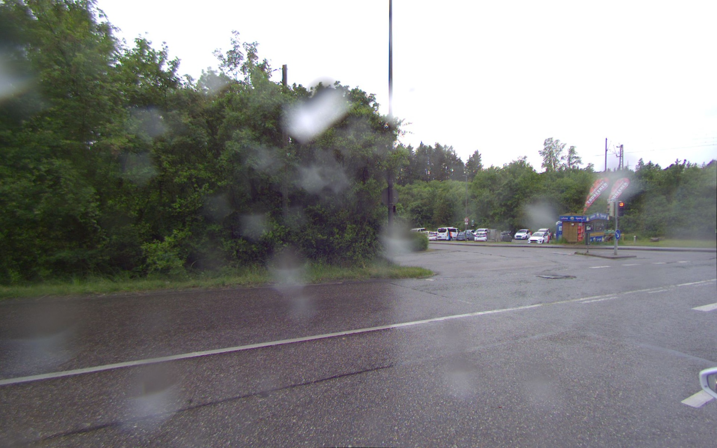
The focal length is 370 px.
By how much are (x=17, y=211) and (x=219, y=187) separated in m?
4.01

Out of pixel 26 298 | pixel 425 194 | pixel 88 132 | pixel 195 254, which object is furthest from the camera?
pixel 425 194

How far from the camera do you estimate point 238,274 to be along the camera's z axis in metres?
9.60

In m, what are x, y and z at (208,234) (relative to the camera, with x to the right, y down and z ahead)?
(-4.61, 0.22, 11.08)

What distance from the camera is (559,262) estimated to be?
16.1 m

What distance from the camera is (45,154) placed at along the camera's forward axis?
29.0 feet

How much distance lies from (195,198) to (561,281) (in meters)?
9.96

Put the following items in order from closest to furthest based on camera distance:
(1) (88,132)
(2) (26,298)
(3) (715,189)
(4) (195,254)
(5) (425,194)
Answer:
(2) (26,298)
(1) (88,132)
(4) (195,254)
(3) (715,189)
(5) (425,194)

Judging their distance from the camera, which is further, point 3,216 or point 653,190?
point 653,190

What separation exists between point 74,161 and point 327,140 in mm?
6033

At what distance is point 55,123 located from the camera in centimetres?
832

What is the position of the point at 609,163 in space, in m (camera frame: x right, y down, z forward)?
(14.92, -3.67, 22.13)

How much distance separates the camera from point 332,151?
33.9 feet

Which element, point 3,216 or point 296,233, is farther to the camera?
point 296,233

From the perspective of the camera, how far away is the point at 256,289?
8.93 m

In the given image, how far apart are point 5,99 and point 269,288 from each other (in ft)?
23.5

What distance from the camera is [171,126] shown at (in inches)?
352

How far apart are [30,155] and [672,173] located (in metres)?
68.4

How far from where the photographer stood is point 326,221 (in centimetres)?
1133

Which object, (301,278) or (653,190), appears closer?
(301,278)

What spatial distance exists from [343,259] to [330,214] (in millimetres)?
1554

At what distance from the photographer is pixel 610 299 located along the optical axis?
25.2 feet

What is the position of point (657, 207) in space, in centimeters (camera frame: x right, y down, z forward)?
(4094, -259, 5085)
